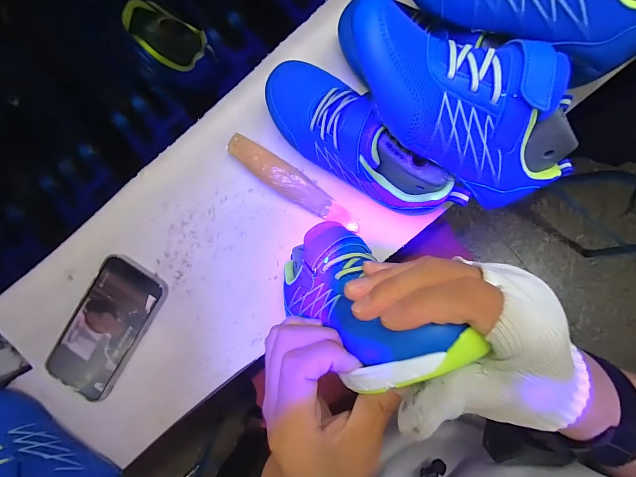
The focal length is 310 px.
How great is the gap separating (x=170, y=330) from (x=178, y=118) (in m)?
0.274

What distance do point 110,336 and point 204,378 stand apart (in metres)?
0.118

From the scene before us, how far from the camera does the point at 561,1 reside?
203 millimetres

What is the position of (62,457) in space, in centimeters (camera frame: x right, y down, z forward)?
(-27.8, 23.9, 34.0)

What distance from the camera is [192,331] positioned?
1.175 feet

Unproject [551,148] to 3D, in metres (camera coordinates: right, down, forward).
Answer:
(0.187, -0.072, 0.248)

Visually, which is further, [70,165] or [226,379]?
[70,165]

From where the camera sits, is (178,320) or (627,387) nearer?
(627,387)

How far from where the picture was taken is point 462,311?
6.09 inches

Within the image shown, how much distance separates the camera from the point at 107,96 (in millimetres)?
487

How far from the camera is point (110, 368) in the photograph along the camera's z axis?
359mm

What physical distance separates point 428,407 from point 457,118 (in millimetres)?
189

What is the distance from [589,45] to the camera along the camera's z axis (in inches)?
8.38

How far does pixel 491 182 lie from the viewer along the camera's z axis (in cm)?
25.5

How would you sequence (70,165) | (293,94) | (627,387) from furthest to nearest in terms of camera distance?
(70,165) > (293,94) > (627,387)

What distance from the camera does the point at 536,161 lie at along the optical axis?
0.840ft

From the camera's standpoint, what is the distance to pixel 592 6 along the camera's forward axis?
0.200 metres

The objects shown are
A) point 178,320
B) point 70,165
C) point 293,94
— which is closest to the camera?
point 293,94

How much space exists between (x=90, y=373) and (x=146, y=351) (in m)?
0.070

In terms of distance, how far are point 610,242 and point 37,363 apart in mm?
1384

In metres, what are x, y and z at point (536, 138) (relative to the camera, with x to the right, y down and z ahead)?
(0.166, -0.076, 0.237)

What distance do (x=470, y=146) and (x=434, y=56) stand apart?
0.068 meters

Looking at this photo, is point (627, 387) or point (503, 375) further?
point (627, 387)
